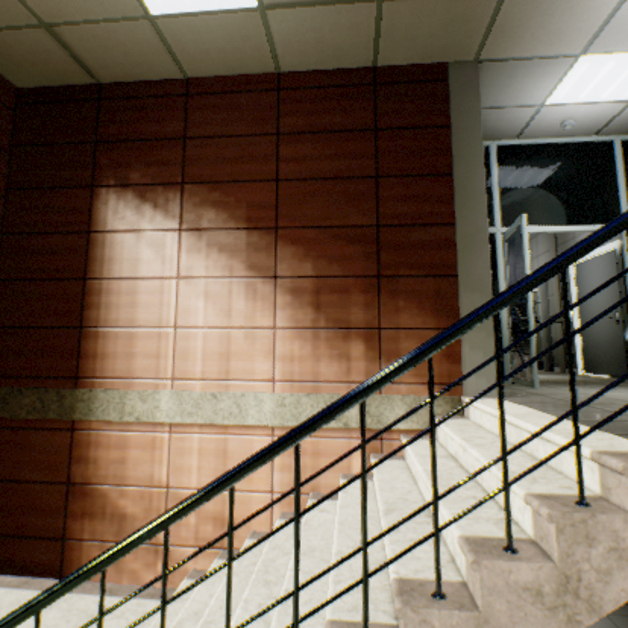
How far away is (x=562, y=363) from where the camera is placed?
10285 millimetres

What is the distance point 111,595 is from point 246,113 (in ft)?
15.5

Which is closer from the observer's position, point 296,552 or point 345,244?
point 296,552

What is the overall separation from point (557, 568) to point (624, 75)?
5.26 m

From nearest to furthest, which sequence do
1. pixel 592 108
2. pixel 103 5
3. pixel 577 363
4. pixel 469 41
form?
1. pixel 103 5
2. pixel 469 41
3. pixel 592 108
4. pixel 577 363

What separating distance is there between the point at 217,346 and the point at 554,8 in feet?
13.9

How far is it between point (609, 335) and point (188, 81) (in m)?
7.68

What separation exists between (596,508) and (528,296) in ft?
13.1

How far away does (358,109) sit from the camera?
4.82 meters

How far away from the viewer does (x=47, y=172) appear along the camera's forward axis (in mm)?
5037

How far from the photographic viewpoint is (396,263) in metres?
4.69

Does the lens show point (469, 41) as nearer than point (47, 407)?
Yes

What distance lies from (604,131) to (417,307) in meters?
4.10

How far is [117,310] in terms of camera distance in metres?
4.87

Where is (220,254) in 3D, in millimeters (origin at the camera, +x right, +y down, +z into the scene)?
(-953, -626, 4823)

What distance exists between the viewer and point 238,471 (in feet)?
6.73

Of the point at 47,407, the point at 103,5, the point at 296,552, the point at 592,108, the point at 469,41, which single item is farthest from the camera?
the point at 592,108

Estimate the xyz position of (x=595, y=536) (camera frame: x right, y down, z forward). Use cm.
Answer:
(100, 78, 187)

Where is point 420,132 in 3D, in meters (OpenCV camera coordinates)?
(1.06, -1.83, 4.76)

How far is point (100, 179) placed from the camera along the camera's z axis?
4.98 m

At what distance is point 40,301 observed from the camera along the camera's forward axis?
4.94 meters

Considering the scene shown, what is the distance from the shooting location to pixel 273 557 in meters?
3.60

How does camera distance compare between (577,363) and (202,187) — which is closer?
(202,187)
